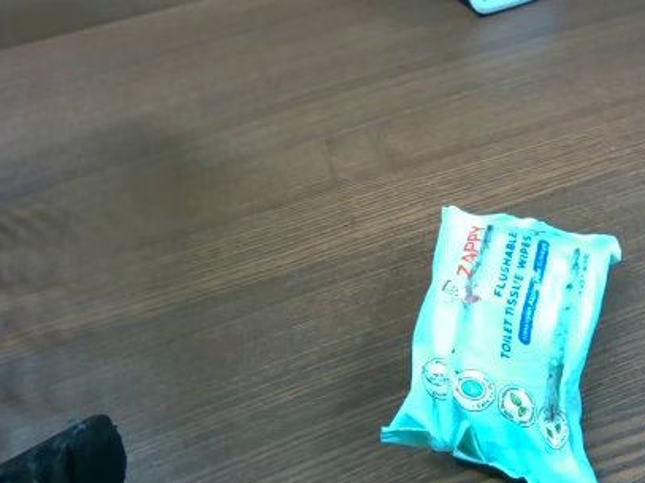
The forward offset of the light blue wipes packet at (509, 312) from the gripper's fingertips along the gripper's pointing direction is 9.2 centimeters.
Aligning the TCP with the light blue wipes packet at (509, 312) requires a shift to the right.
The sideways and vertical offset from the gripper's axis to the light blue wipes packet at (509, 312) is 4.5 centimeters right and 2.9 centimeters down.
